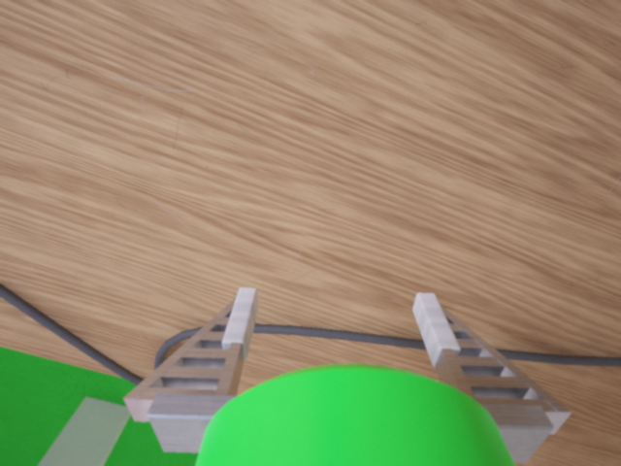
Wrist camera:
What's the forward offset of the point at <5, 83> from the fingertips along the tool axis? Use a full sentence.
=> Ignoring sideways offset, the point at <5, 83> is ahead of the fingertips along the gripper's pointing direction by 2.9 inches.
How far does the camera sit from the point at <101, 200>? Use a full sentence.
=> The image puts the point at <101, 200> at a depth of 7.1 inches.
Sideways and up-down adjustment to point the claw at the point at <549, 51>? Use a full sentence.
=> To face the point at <549, 51> head-on, the hand should translate 3.6 inches right and 3.2 inches up.
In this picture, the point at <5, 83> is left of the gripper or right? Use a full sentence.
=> Compared with the jaws, the point at <5, 83> is off to the left.
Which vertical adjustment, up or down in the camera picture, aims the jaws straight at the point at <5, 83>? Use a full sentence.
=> For the fingers to point right at the point at <5, 83>, the wrist-cam view says move up.
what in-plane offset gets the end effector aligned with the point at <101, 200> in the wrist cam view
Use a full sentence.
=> Pointing the fingers straight at the point at <101, 200> calls for a shift of 5.2 inches left and 0.3 inches up.
